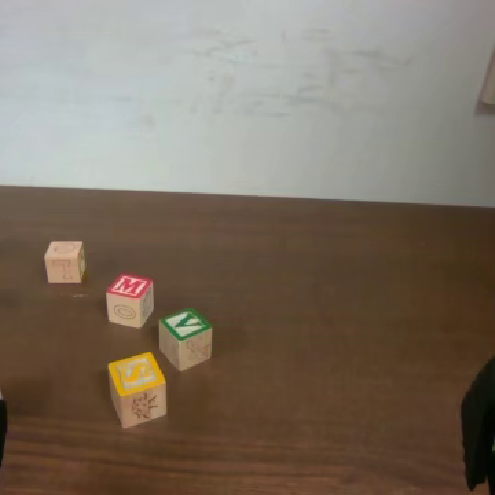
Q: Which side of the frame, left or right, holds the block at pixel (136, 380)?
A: left
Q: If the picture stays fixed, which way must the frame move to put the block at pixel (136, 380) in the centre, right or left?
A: left
